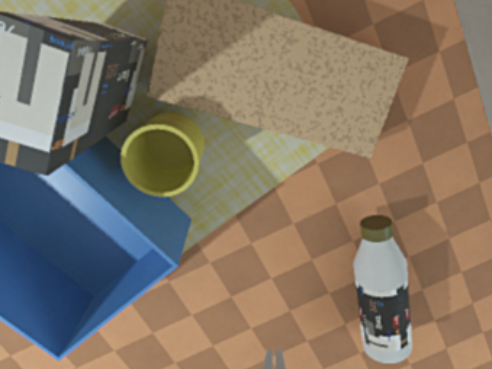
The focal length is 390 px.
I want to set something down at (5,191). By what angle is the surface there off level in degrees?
0 degrees.
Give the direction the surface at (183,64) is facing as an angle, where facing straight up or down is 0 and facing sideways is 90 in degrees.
0 degrees.
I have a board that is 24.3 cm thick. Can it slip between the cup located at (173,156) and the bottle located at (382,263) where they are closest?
Nope.
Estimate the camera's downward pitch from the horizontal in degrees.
69 degrees.
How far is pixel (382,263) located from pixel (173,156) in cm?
21.5 cm.
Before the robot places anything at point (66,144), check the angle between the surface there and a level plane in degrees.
90 degrees.
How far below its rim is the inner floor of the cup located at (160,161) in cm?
5.8 cm.
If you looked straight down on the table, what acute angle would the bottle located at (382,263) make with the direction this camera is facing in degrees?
10 degrees.
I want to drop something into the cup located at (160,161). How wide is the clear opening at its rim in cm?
5.0 cm.
